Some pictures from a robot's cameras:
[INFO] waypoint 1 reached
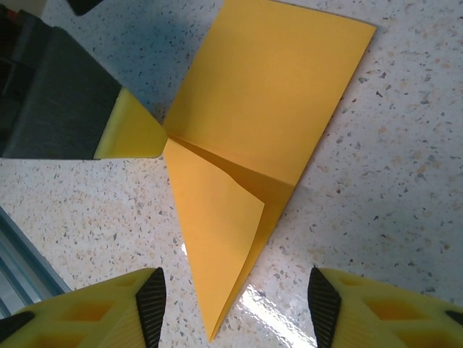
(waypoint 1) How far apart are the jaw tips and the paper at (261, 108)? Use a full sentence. The paper at (261, 108) is located 11.2 cm from the end effector's fingertips.
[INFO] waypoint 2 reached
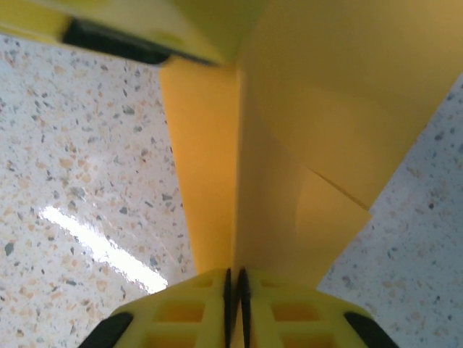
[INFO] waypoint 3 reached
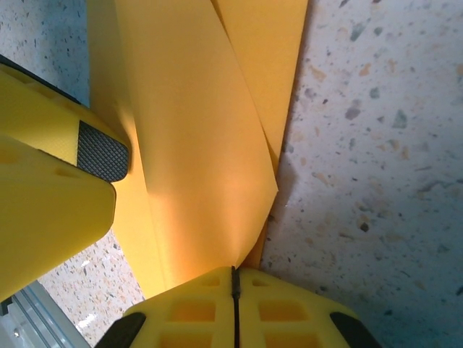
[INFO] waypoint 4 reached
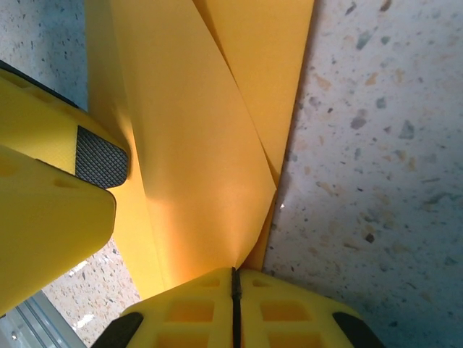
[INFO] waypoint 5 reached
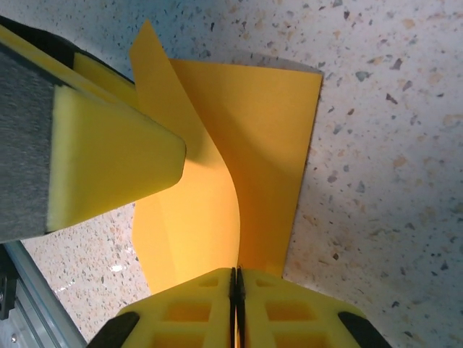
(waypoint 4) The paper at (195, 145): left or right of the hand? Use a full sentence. To grasp the paper at (195, 145), the jaws have to slide left.
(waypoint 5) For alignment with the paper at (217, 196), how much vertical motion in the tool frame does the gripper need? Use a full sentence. To line the gripper up with the paper at (217, 196) in its own frame, it must move 1.2 cm up.
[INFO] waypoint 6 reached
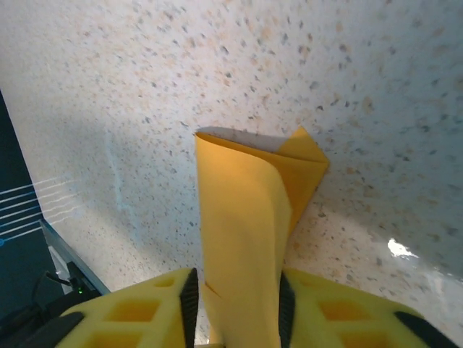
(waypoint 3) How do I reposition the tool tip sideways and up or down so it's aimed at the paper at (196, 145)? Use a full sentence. The end effector points straight at the paper at (196, 145) after shifting 1.2 cm left and 4.2 cm up.
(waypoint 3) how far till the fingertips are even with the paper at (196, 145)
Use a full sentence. For the fingertips to be even with the paper at (196, 145), the arm must advance 1.3 cm.
